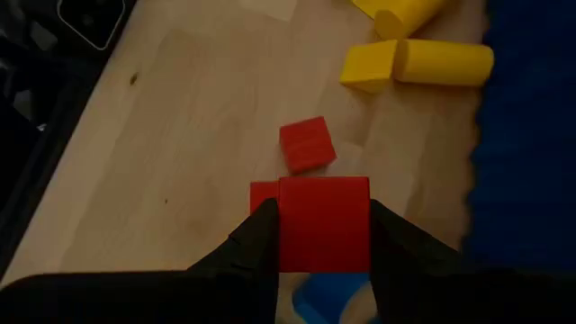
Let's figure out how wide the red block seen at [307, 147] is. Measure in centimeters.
3.2 cm
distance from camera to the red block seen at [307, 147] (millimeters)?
192 mm
